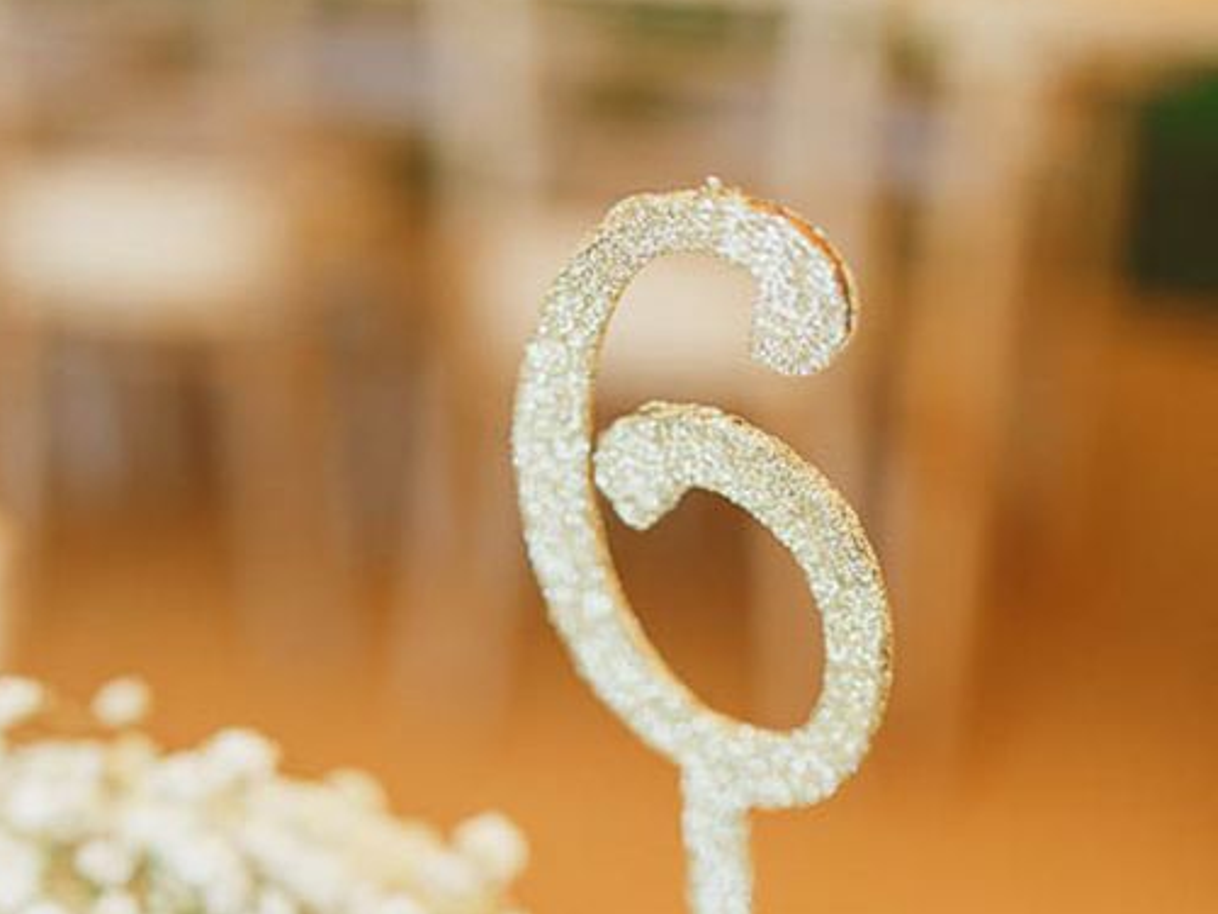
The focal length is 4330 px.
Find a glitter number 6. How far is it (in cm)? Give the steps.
Position in the image: (703, 463)
Opposite edges: (645, 195), (757, 803)
Size in pixels = √((757 − 645)² + (803 − 195)²) = 618 px
Physical size ≈ 9.9 cm
Depth = focal length × physical size ÷ size in pixels = 4330 × 9.9 ÷ 618 = 69.4 cm
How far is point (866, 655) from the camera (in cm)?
69.2
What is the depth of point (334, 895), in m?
0.763
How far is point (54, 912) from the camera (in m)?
0.745
